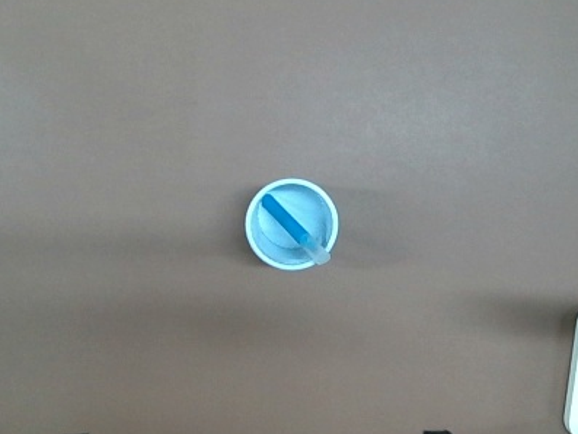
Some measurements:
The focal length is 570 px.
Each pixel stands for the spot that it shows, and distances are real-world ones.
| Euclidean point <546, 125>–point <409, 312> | 10.2 in |
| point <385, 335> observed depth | 25.6 in |
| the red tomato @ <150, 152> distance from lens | not found |
